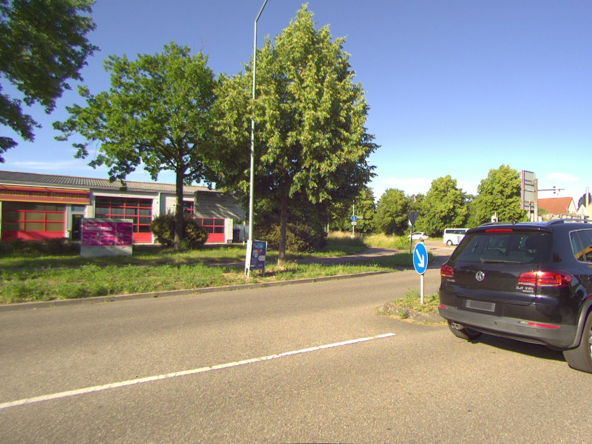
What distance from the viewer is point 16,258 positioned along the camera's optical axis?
15.0m

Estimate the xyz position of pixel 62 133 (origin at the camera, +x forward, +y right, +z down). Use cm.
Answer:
(1775, -1084, -398)

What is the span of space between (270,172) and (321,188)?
115 inches

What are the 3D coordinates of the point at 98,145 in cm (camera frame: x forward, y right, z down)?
(1694, -882, -328)

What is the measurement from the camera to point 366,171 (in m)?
13.3

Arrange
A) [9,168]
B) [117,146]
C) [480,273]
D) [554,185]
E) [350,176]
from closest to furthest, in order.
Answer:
[480,273]
[350,176]
[117,146]
[9,168]
[554,185]

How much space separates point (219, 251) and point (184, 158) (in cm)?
546

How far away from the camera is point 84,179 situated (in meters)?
30.3

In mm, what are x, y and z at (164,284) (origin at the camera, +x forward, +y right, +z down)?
(9845, -3450, 1581)

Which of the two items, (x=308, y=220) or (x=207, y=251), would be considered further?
(x=308, y=220)

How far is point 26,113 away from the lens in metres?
9.55

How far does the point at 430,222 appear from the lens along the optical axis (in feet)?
225

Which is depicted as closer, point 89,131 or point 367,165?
point 367,165

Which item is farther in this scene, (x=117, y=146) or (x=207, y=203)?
(x=207, y=203)

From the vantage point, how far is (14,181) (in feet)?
83.5

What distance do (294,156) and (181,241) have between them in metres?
8.97

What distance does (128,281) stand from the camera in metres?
9.87

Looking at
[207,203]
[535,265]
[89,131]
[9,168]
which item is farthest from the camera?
[9,168]

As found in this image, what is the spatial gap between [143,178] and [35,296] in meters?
30.3

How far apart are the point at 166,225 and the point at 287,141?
34.7ft

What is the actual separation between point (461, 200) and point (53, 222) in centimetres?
6449

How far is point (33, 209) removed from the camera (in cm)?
2644

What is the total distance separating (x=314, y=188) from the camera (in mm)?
13104
